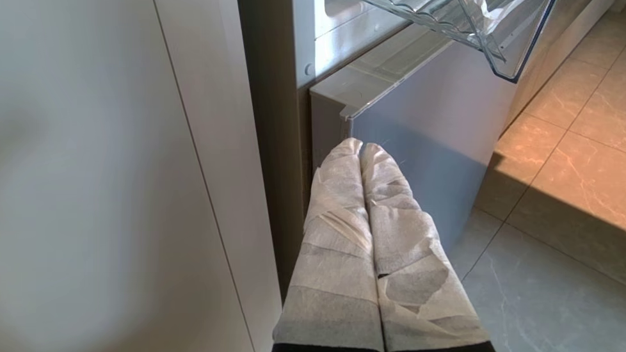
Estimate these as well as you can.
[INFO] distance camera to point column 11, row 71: 225 mm.
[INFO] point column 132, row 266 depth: 363 mm.
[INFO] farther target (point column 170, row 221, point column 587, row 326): Point column 587, row 326.
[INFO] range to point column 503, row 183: 1399 mm.
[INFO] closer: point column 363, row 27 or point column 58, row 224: Point column 58, row 224.
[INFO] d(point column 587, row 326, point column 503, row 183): 506 mm.
